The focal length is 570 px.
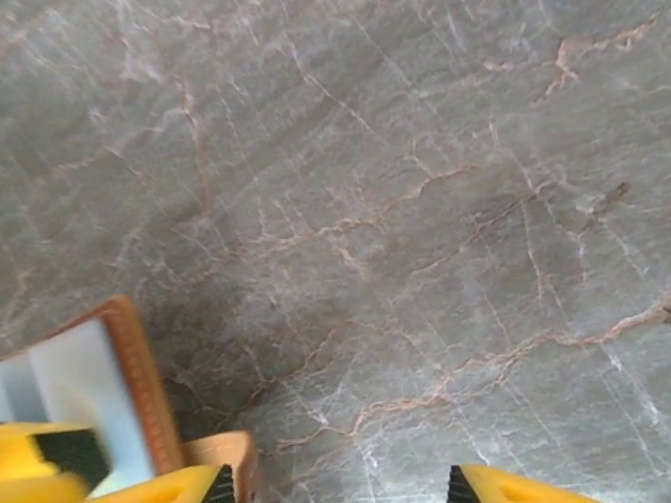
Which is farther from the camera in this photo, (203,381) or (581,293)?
(203,381)

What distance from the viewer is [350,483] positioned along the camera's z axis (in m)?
0.168

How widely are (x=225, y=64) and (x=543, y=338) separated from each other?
12.2cm

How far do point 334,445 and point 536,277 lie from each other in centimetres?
7.6

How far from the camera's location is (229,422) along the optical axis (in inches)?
7.04

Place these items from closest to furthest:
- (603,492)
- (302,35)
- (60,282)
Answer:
1. (603,492)
2. (302,35)
3. (60,282)

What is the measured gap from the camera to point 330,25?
165 mm

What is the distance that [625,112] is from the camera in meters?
0.143

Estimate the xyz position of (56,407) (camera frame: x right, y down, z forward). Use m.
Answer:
(-0.081, 0.046, 0.164)

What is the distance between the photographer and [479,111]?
0.153 metres

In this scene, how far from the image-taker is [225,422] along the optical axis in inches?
7.06

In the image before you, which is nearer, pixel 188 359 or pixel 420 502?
pixel 420 502

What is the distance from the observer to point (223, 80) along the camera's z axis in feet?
0.575

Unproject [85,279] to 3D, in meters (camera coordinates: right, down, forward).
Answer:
(-0.085, 0.010, 0.193)

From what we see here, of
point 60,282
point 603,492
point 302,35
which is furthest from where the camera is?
point 60,282

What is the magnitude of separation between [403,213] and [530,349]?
50 millimetres

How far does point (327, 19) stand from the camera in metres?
0.165

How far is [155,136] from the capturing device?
0.600 ft

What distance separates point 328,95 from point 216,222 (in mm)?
51

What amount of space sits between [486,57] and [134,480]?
14.5cm

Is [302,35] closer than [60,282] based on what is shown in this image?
Yes

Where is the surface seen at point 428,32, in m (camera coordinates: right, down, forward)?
(0.025, -0.059, 0.157)

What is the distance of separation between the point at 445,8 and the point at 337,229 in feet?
0.219
